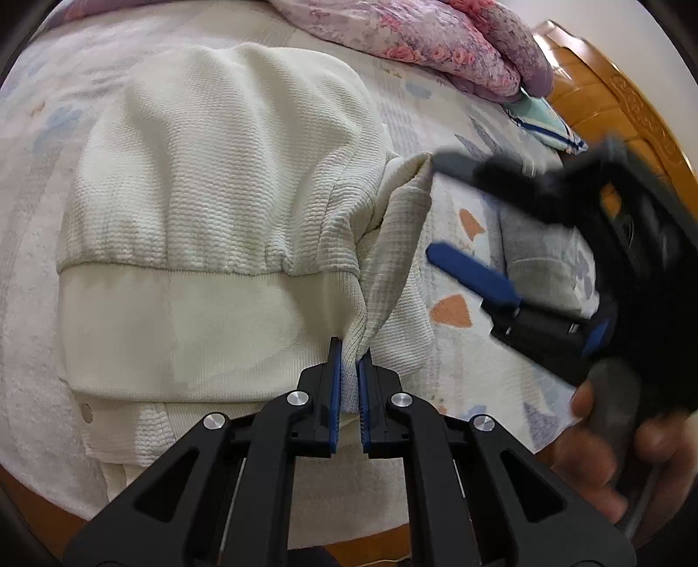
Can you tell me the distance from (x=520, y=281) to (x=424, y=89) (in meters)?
0.427

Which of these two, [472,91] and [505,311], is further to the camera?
[472,91]

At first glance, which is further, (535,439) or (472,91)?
(472,91)

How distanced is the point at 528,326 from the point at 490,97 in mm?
768

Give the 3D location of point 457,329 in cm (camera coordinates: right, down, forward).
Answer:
(12.0, 5.2, 27.5)

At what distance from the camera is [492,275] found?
5.41 inches

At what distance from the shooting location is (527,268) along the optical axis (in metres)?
0.302

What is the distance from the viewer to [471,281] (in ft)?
0.461

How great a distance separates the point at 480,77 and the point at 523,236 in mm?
471

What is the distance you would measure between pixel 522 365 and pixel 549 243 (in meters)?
0.171

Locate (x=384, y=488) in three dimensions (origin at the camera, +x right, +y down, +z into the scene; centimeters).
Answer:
(3.3, 19.2, 19.2)

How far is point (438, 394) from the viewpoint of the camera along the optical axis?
24.3 cm

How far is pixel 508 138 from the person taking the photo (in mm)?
545

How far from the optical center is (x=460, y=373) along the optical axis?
0.261m

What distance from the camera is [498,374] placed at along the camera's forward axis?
0.931ft

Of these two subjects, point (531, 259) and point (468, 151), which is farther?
point (468, 151)

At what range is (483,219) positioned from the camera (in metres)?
0.351
